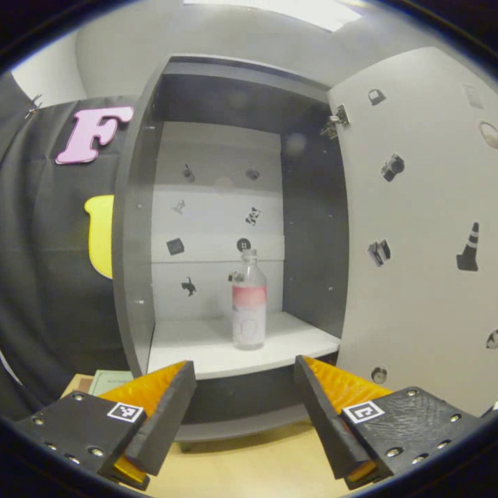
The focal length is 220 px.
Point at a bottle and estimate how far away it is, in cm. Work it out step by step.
Pixel: (247, 282)
Endpoints: (233, 299), (266, 299)
Size in pixels = 266 − 233 = 33 px
Physical size ≈ 5.9 cm
Depth = focal length × physical size / size in pixels = 220 × 5.9 / 33 = 39.3 cm
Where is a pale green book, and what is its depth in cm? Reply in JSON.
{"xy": [109, 379], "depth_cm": 45.8}
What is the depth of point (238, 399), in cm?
42.7
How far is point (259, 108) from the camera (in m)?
0.433
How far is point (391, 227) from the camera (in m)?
0.272
